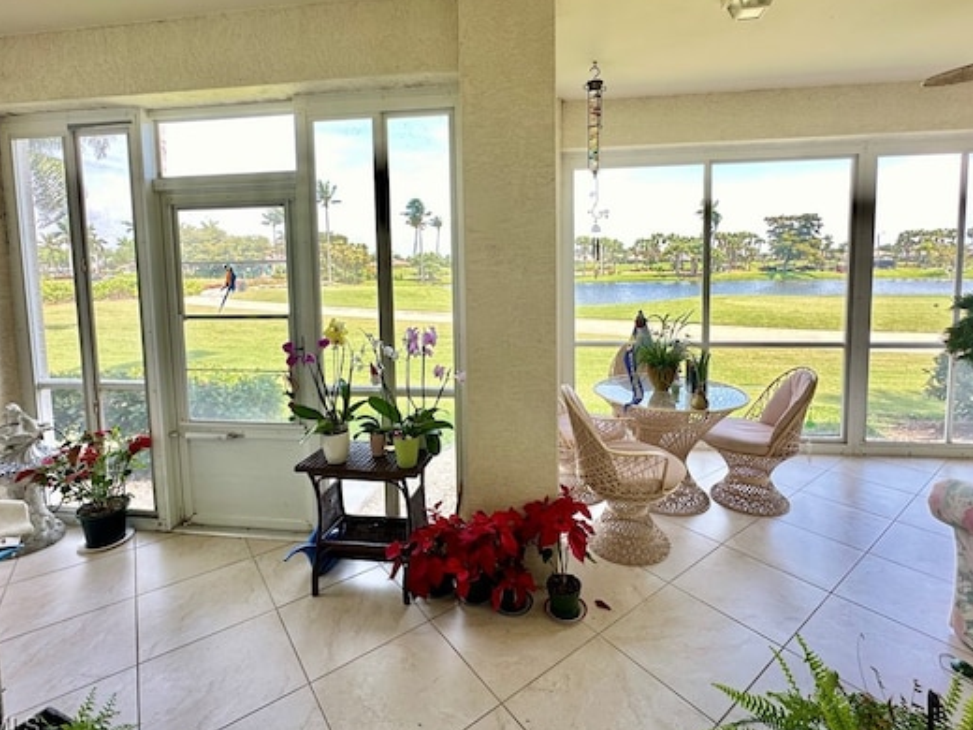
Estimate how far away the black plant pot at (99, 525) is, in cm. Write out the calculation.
Endpoints: (106, 497), (106, 549)
Actual size ≈ 28.2 cm
Size in pixels = 549 - 497 = 52 px
Focal length ≈ 470 px
Distance from the camera = focal length × actual size / size in pixels = 470 × 28.2 / 52 = 254.9 cm
